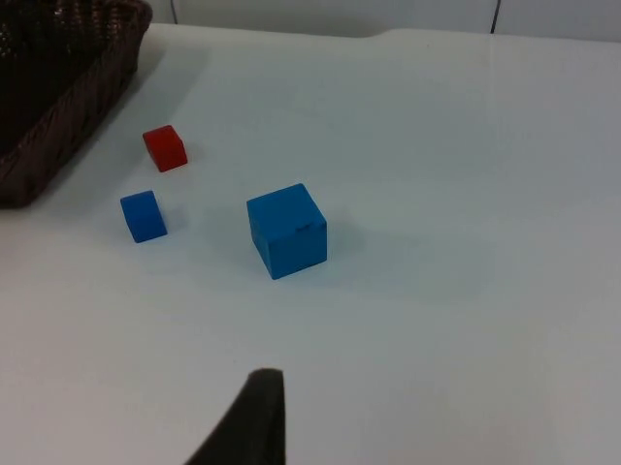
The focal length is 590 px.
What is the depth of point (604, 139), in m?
0.589
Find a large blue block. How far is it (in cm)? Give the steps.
Location: (286, 232)
Edges: (274, 191), (303, 269)
Size in the image = sqrt((303 - 274)^2 + (269 - 191)^2) = 83 px
Actual size ≈ 6.9 cm
Distance = focal length * actual size / size in the image = 590 * 6.9 / 83 = 49.0 cm
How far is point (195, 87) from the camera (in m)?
0.661
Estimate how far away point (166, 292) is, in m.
0.478
